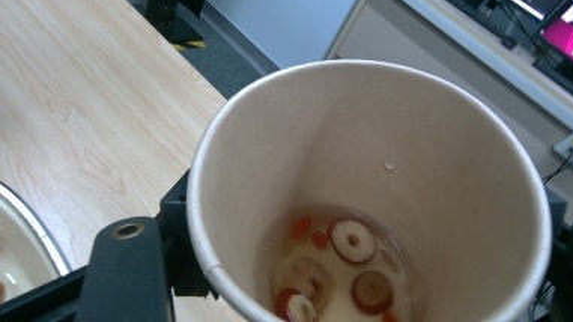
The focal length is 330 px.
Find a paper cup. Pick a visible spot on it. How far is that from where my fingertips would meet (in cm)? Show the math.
Where the fingertips would meet: pixel (343, 160), depth ≈ 11.2 cm
Paper cup: pixel (369, 193), depth ≈ 13.2 cm
Forward = object depth − fingertip depth = 13.2 − 11.2 = 2.0 cm
Right of the fingertips ≈ 1.2 cm
Down from the fingertips ≈ 1.5 cm
Total distance = √(forward² + right² + down²) = √(2.0² + 1.2² + 1.5²) = 2.8 cm
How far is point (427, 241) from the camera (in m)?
0.111
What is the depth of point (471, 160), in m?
0.089
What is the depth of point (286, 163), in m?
0.111
